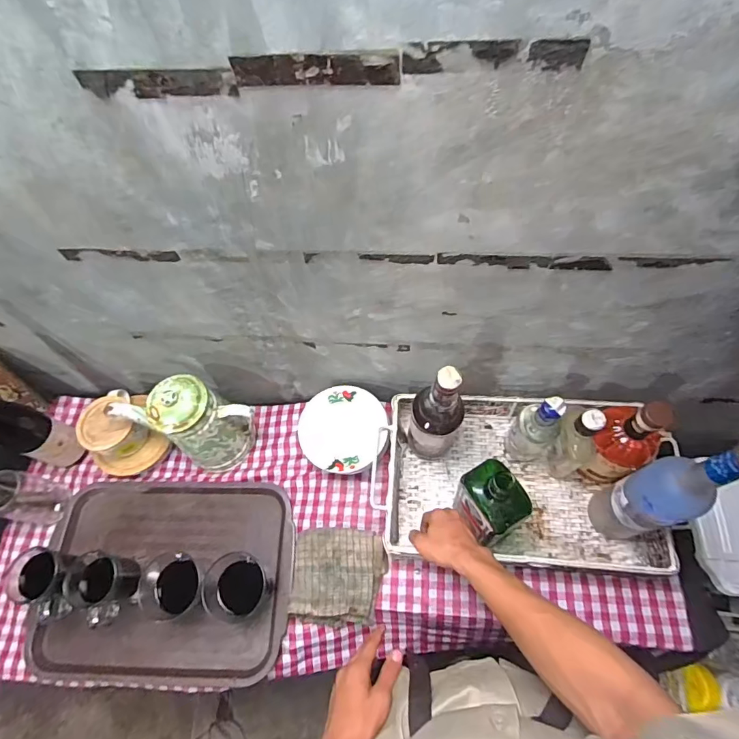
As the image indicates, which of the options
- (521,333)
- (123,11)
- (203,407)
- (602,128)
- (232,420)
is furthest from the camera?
(232,420)

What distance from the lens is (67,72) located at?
340 millimetres

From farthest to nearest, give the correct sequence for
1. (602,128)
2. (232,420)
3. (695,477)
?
(232,420), (695,477), (602,128)

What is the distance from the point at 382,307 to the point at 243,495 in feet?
1.499

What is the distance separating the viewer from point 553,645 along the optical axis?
0.442m

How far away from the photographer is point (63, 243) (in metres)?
0.516

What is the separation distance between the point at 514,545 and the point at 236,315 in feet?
1.835

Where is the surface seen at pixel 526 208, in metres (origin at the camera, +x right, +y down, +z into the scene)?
(0.149, -0.152, 0.421)

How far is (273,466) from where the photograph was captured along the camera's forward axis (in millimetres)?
823

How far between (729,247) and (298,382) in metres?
0.644

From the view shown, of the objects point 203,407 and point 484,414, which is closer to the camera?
point 203,407

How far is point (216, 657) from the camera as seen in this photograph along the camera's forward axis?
693 mm

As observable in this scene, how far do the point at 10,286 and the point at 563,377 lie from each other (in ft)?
2.712

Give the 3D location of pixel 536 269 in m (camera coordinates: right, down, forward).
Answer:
(0.186, -0.111, 0.496)

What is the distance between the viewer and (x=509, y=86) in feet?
1.058

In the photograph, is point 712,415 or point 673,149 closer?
point 673,149

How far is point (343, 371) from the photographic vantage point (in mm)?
789

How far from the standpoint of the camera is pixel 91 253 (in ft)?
1.770

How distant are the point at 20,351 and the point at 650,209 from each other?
971mm

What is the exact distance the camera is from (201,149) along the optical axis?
393 millimetres

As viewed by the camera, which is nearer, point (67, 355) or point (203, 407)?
point (203, 407)

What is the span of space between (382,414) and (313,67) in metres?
0.531

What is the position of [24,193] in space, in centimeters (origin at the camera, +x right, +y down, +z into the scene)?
(-35.5, -18.1, 45.7)
